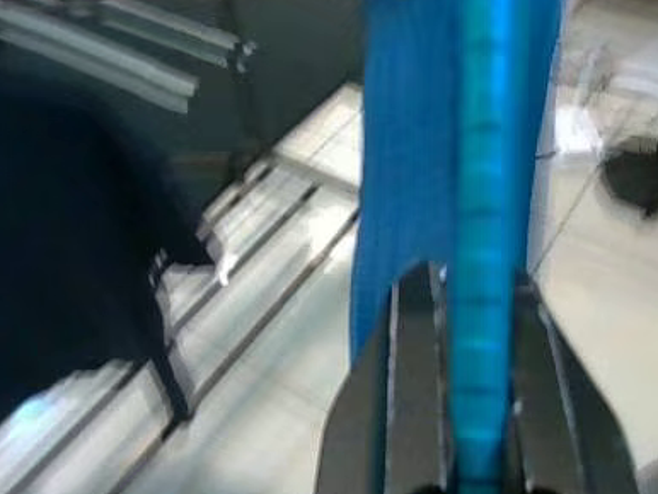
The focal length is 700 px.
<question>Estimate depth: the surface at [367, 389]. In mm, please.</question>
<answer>78 mm</answer>
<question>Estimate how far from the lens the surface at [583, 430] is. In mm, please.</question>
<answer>70 mm</answer>
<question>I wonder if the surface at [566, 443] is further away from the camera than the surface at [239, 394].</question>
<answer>no</answer>
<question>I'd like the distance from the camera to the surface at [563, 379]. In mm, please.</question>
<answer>75 mm</answer>
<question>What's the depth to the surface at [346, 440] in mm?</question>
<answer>74 mm</answer>
